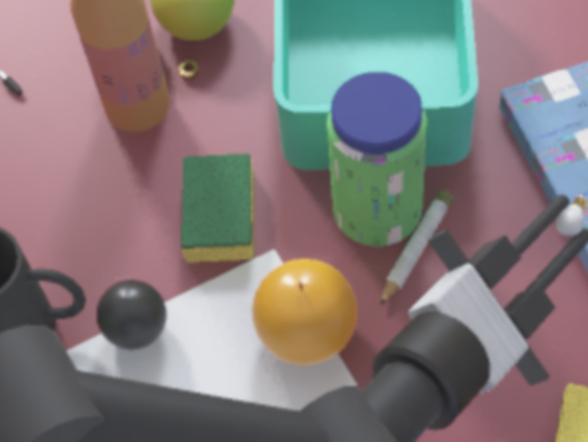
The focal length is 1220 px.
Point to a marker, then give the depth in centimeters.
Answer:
(416, 244), 101.3 centimeters

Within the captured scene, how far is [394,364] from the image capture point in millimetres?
762

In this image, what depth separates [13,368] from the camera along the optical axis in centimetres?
65.8

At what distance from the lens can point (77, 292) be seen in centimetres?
94.7

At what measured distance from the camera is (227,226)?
1015 mm

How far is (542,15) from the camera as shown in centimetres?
114.6

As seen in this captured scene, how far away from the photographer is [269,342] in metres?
0.935

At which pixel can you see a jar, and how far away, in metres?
(376, 157), 0.917 metres
